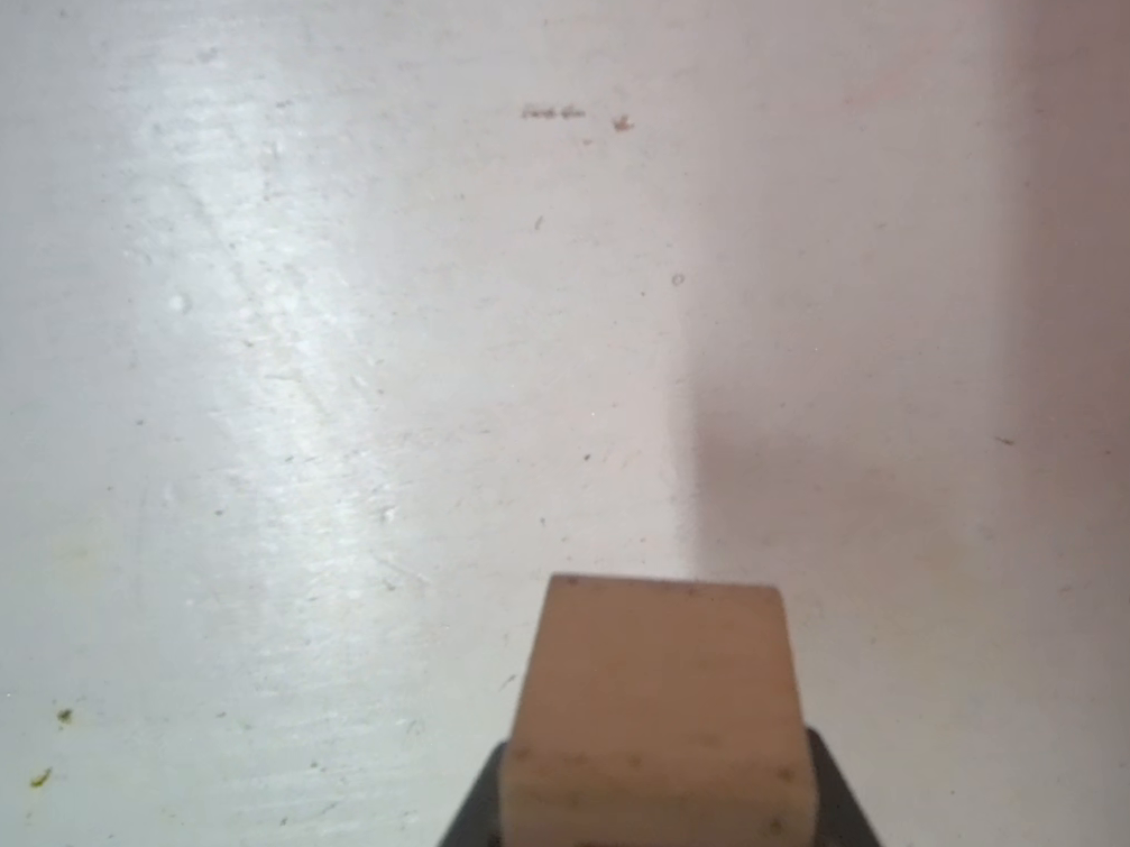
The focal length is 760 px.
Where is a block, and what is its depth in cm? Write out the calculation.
Pixel: (657, 779)
Edge pixels: (499, 782), (816, 799)
Size in pixels = √((816 - 499)² + (799 - 782)²) = 317 px
True size ≈ 3.0 cm
Depth = focal length · true size / size in pixels = 760 · 3.0 / 317 = 7.2 cm
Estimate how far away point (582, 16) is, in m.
0.119
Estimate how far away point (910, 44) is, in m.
0.122
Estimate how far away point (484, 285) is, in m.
0.129
